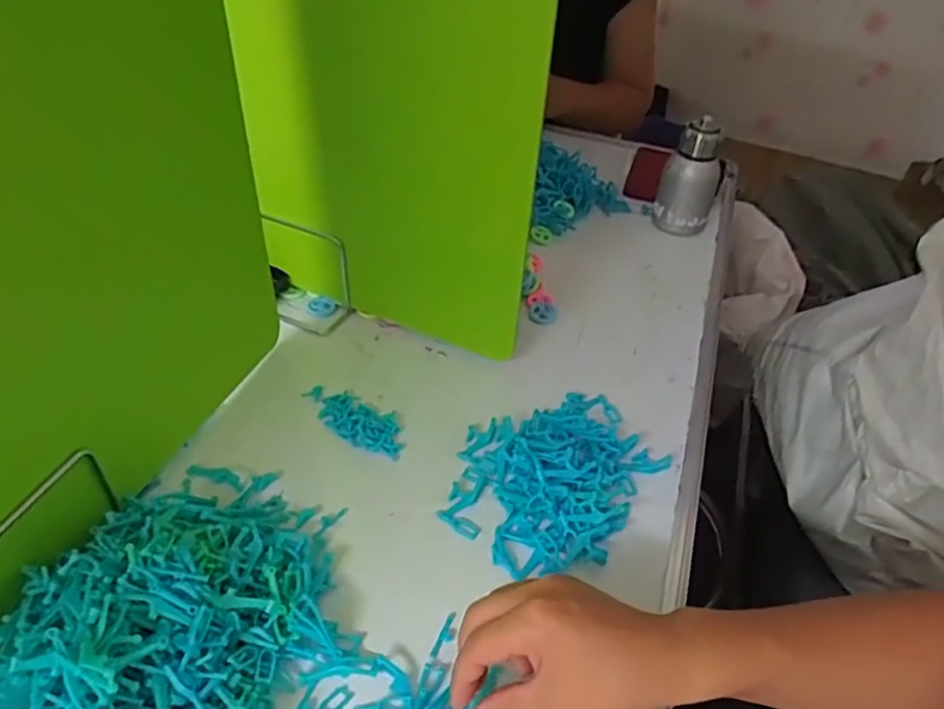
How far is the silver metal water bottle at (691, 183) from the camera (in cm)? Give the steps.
Opposite edges: (710, 115), (668, 233)
True size ≈ 15.9 cm
Size in the image = √((710 − 668)² + (233 − 115)²) = 125 px
Focal length ≈ 670 px
Depth = focal length × true size ÷ size in the image = 670 × 15.9 ÷ 125 = 85.2 cm
